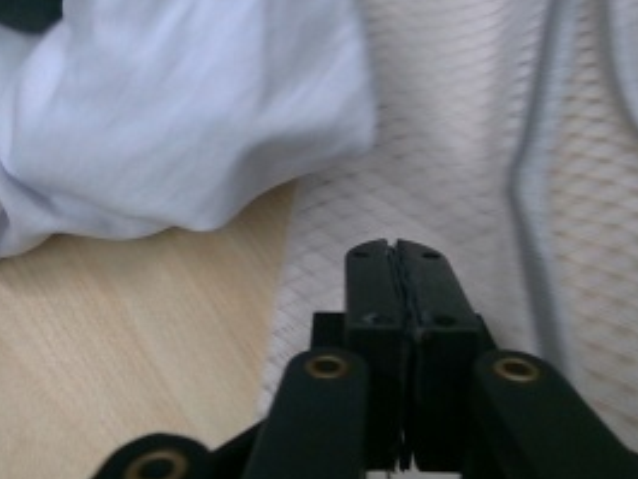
<question>Please report the distance between the lens and pixel column 237, row 162. Measure in m. Digits only.</question>
<answer>0.109</answer>
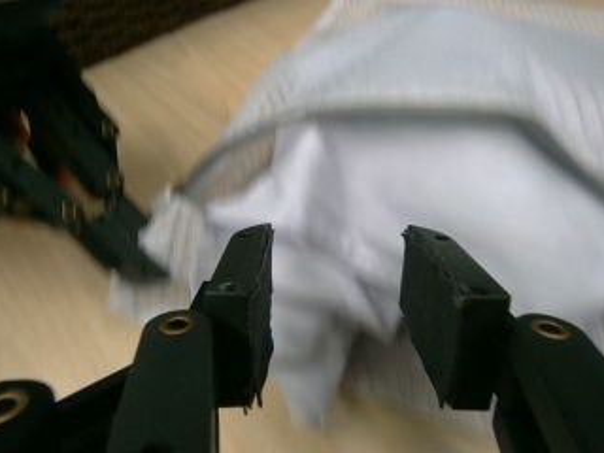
<question>Please report the distance between the lens and pixel column 535, row 359. Measure in m. Digits only.</question>
<answer>0.060</answer>
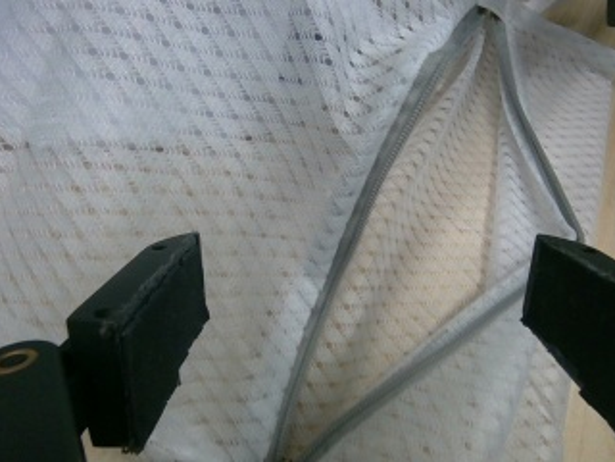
<question>Please report the distance between the lens and the zipper @ column 373, row 193. Measure in m. Digits only.</question>
<answer>0.179</answer>
